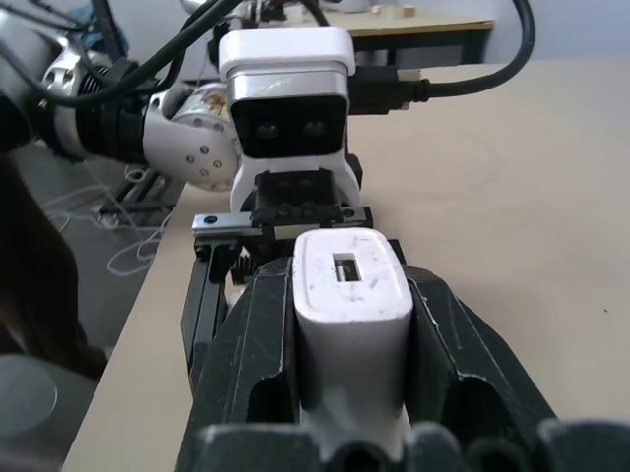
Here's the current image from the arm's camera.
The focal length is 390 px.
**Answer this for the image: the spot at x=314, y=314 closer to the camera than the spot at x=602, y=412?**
Yes.

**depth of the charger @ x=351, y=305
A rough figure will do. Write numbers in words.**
Seven centimetres.

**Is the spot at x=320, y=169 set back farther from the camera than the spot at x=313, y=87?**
Yes.

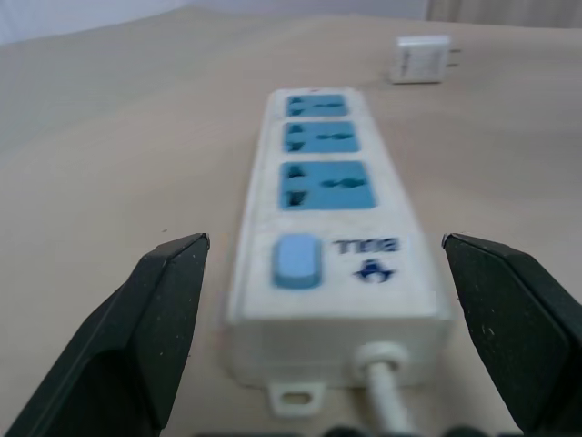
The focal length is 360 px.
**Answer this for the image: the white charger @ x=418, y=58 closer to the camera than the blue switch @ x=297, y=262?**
No.

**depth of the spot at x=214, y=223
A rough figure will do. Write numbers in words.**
Seventeen centimetres.

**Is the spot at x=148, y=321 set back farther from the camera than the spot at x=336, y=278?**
No.

